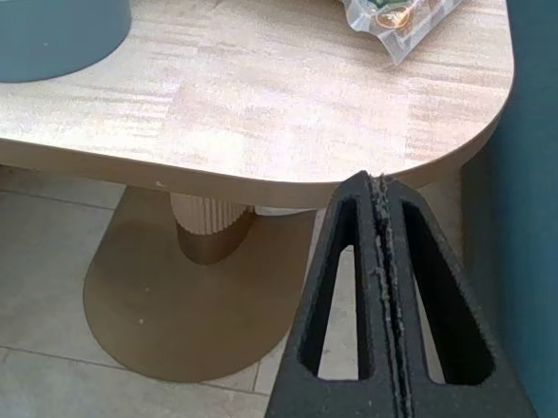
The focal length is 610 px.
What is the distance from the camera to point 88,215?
1171 millimetres

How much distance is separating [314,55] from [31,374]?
0.800 metres

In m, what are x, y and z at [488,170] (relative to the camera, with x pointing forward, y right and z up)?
(0.783, 0.273, 0.050)

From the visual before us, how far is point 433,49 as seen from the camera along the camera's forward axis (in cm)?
36.9

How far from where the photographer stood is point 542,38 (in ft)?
2.981

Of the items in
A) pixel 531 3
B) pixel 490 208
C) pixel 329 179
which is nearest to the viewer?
pixel 329 179

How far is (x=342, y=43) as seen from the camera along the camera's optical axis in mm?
375

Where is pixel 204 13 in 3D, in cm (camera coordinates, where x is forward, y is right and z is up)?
(39.5, -4.6, 12.4)

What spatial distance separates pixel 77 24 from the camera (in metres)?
0.334

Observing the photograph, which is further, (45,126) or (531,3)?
(531,3)

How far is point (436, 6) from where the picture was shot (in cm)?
36.6

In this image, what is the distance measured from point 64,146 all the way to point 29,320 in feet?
2.645

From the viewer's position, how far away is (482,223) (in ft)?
2.557

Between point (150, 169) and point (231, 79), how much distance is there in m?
0.078

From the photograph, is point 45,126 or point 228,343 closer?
point 45,126

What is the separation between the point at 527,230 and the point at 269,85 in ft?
1.417

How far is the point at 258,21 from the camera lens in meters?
0.390

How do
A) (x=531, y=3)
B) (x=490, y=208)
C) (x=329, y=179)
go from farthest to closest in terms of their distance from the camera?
(x=531, y=3)
(x=490, y=208)
(x=329, y=179)

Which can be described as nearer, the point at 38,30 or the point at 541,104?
the point at 38,30

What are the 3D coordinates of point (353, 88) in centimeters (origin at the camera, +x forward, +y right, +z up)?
(34.5, 4.2, 6.8)

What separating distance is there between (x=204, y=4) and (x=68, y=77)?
0.105 meters

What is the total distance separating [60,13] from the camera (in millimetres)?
324

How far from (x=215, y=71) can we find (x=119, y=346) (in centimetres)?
75.5
